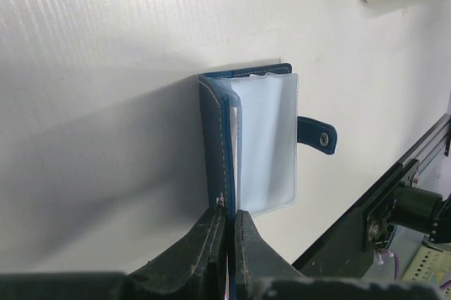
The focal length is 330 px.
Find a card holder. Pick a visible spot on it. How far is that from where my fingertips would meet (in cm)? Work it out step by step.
Where the fingertips would meet: pixel (230, 213), depth ~ 15.0 cm
Card holder: pixel (255, 128), depth ~ 19.6 cm
Ahead = object depth - fingertip depth = 19.6 - 15.0 = 4.6 cm
Right of the fingertips ~ 1.3 cm
Down from the fingertips ~ -4.5 cm
Total distance = sqrt(ahead**2 + right**2 + down**2) = sqrt(4.6**2 + 1.3**2 + (-4.5)**2) = 6.6 cm
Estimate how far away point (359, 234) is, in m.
0.442
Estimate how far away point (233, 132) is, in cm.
14.0
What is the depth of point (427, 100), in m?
0.522
